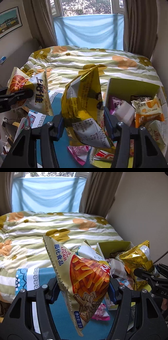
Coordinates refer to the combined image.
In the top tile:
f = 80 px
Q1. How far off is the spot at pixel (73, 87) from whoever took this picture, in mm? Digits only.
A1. 88

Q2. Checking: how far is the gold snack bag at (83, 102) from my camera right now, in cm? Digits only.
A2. 9

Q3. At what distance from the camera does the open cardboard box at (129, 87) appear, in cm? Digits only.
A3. 28

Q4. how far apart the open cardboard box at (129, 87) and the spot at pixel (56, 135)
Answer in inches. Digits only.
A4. 12

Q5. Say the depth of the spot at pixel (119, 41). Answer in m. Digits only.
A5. 1.08

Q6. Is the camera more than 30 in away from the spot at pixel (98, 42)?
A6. Yes.

